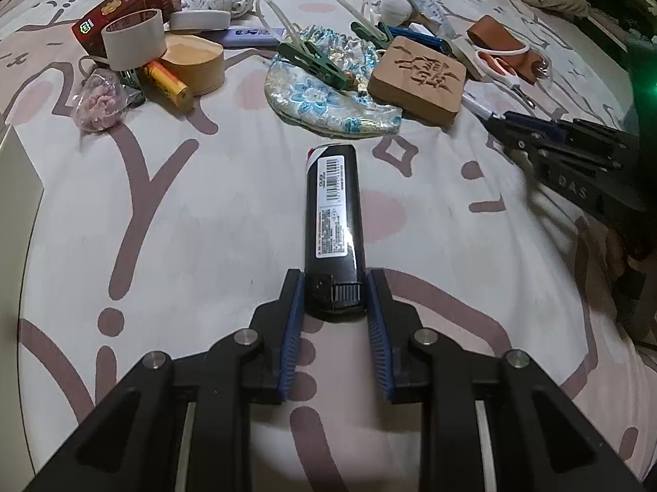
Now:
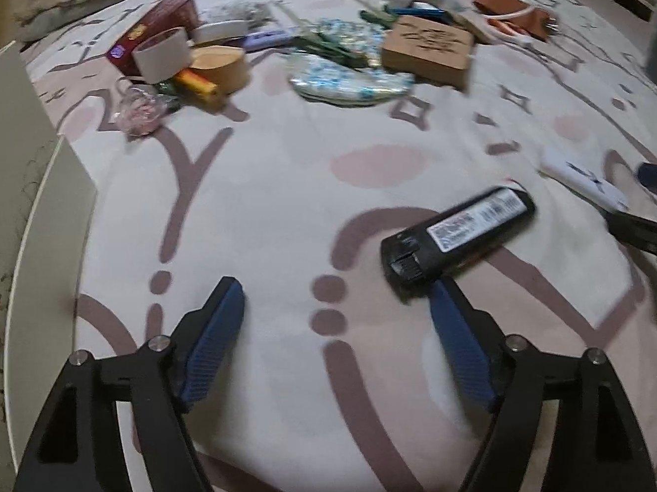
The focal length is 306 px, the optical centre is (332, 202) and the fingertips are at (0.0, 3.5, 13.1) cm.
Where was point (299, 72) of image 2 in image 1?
[281, 86]
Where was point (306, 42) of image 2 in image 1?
[294, 52]
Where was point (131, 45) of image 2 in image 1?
[102, 22]
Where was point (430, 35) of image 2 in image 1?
[423, 66]
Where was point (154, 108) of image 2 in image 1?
[115, 100]
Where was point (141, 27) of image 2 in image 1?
[116, 2]
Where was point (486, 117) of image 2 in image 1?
[471, 169]
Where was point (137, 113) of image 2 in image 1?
[96, 103]
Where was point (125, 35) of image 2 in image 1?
[98, 8]
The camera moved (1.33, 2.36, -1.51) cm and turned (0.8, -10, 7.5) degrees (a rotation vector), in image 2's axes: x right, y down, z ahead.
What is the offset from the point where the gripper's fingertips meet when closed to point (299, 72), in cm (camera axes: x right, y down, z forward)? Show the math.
Same point in image 1: (281, 86)
Lens distortion: too large to triangulate
Estimated depth ≈ 19.6 cm
Right of the camera ≈ -2.3 cm
Down from the camera ≈ -9.0 cm
Offset = (right, down, depth) - fingertips = (-2.3, -9.0, 19.6) - (0.0, 3.5, 13.1) = (-2.3, -12.5, 6.5) cm
Between the fingers? no
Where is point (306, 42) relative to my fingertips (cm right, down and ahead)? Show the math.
Same point in image 1: (294, 52)
Lens distortion: too large to triangulate
Estimated depth ≈ 20.2 cm
Right of the camera ≈ -1.9 cm
Down from the camera ≈ -11.8 cm
Offset = (right, down, depth) - fingertips = (-1.9, -11.8, 20.2) - (0.0, 3.5, 13.1) = (-1.9, -15.3, 7.1) cm
Between the fingers? no
